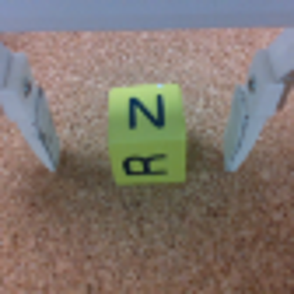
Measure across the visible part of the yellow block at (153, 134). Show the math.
Actual size ~ 3.1 cm
Edges: (110, 134), (183, 134)
Size in pixels = 183 - 110 = 73 px
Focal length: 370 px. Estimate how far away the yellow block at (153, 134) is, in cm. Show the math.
Distance from the camera = focal length * actual size / size in pixels = 370 * 3.1 / 73 = 15.7 cm
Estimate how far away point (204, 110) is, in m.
0.198
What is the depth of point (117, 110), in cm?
16.2
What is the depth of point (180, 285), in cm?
14.5
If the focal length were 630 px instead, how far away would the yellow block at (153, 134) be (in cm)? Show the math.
Distance from the camera = focal length * actual size / size in pixels = 630 * 3.1 / 73 = 26.8 cm
